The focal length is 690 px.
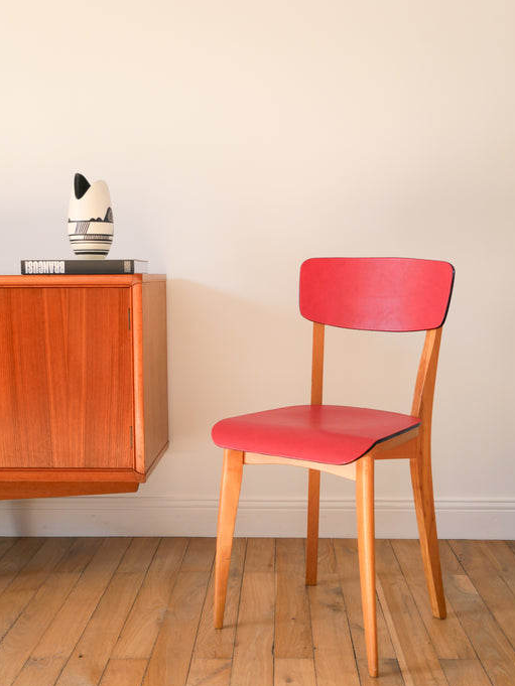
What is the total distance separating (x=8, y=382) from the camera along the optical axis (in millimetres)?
1783

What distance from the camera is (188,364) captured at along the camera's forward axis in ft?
7.10

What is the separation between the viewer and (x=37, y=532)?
2.19 metres

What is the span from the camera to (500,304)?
211 centimetres

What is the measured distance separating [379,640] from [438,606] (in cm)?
18

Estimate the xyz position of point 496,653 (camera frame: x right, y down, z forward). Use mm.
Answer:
(518, 673, 1490)

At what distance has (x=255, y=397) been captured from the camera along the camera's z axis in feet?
7.11

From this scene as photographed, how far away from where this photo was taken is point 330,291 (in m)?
1.85

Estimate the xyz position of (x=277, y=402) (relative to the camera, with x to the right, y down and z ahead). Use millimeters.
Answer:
(63, 187, 2170)

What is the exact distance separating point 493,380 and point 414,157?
0.72 metres

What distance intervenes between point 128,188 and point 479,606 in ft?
5.00

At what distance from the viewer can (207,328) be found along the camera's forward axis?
2.15 metres

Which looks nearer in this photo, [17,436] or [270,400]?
[17,436]

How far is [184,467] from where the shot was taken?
2196mm

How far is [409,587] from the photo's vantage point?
71.3 inches

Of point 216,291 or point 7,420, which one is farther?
point 216,291

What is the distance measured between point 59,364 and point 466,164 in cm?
131

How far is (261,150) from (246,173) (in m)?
0.08

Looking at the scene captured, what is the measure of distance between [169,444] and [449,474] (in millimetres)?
892

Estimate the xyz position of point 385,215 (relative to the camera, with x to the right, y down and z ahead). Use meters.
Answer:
(0.39, -0.39, 2.10)
